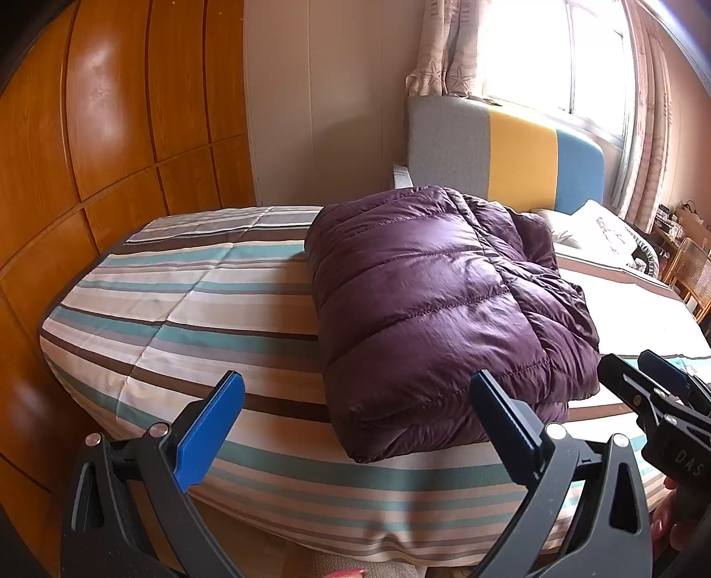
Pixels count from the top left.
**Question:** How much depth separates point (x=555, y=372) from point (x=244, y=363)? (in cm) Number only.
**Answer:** 13.2

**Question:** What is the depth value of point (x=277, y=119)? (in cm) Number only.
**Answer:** 131.3

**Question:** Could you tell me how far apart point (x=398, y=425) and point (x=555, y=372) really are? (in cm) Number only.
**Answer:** 10.2

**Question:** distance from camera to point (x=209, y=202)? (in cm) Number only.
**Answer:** 118.7

